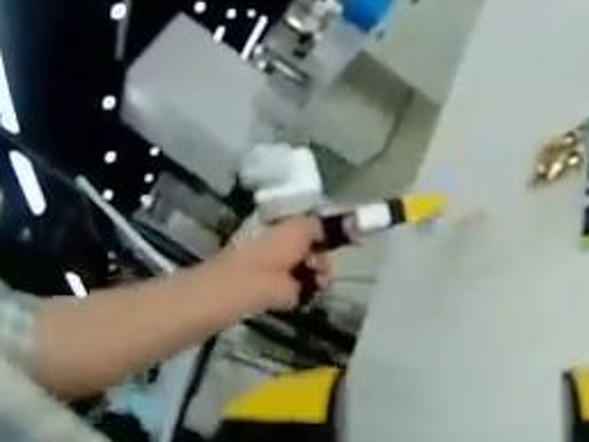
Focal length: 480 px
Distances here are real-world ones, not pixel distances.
The direct distance between the spot at pixel (x=576, y=401) and the spot at pixel (x=379, y=12) works out to 3.07 m.
The spot at pixel (x=537, y=262) appears at a camera distance of 0.36 m.
A string stretched from the spot at pixel (x=88, y=1) to the spot at pixel (x=358, y=85) would measure 2.39 m.
Seen from the camera, the spot at pixel (x=379, y=12) lies further off than the spot at pixel (x=432, y=358) by about 2.38 m.
